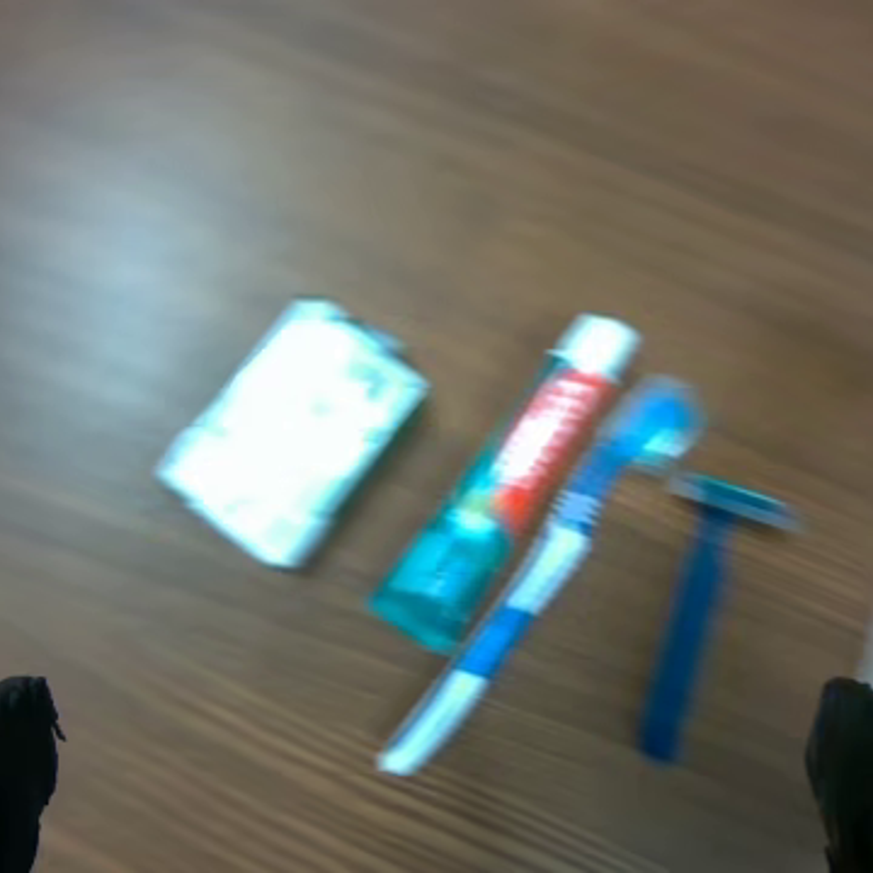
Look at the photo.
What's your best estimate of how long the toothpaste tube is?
14.5 cm
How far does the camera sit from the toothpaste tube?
30.2 cm
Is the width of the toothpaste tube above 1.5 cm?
yes
